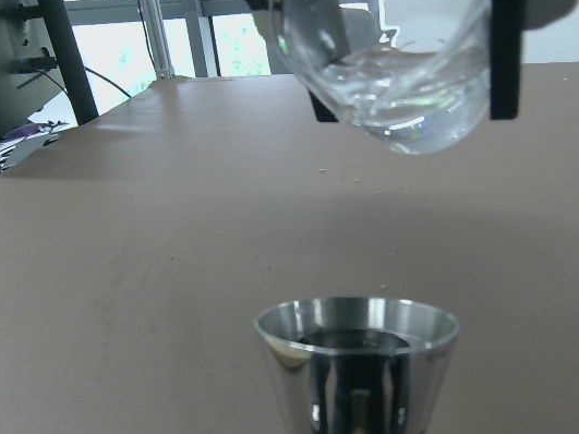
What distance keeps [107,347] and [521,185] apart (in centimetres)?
43.6

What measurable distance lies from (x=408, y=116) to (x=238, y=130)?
0.703m

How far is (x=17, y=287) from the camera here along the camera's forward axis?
457mm

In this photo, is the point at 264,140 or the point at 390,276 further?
the point at 264,140

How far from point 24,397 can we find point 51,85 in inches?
32.05

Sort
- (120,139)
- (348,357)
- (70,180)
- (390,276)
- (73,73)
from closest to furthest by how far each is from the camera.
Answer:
(348,357)
(390,276)
(70,180)
(120,139)
(73,73)

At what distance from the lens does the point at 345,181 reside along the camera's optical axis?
1.952 feet

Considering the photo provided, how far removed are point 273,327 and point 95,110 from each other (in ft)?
3.086

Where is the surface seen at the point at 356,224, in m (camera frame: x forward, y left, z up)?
(0.499, -0.066, -0.007)

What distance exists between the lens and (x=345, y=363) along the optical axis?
97mm

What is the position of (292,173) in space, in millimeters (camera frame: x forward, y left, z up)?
(631, -4, 53)

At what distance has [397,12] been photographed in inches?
4.96

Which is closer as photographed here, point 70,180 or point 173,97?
point 70,180

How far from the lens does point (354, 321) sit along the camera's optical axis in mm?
137

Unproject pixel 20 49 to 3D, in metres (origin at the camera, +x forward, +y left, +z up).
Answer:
(0.884, 0.455, 0.283)

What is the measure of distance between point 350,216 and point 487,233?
134 millimetres

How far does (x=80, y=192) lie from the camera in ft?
2.108

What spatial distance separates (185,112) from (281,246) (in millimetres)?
545

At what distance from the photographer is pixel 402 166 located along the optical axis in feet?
2.029

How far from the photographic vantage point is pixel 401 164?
626 mm

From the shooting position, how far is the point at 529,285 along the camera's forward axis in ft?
1.258

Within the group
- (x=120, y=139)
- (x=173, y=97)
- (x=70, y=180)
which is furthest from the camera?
(x=173, y=97)

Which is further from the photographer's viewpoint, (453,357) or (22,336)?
(22,336)
